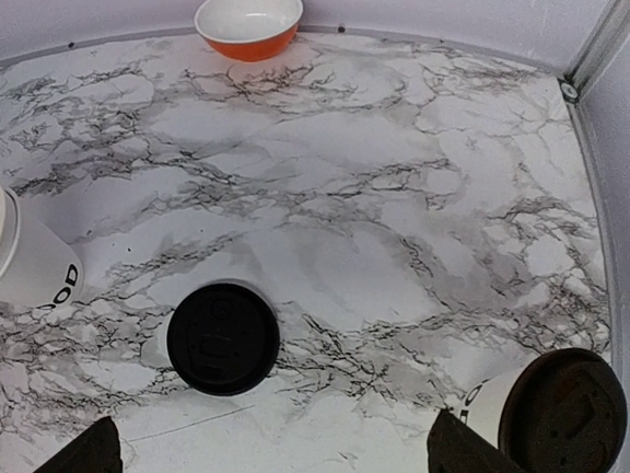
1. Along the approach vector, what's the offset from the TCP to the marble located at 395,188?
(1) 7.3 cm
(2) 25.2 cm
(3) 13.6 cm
2
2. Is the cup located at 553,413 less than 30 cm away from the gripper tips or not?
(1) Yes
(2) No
1
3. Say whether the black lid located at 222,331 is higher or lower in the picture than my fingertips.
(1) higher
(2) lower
1
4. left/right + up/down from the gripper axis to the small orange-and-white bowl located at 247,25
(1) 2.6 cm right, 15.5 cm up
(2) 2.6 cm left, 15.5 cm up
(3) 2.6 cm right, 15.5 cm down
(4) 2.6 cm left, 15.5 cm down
2
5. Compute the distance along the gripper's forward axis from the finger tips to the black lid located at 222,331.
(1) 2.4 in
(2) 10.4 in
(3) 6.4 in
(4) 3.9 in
3
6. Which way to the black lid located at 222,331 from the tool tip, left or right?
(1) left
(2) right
1
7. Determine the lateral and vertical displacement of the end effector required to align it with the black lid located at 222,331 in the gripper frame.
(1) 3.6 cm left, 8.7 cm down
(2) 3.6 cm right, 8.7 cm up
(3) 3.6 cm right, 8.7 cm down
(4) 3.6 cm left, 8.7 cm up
1
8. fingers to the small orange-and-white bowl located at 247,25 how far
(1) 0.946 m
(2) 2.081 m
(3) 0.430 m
3
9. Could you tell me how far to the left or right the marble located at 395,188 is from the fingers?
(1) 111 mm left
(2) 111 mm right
2
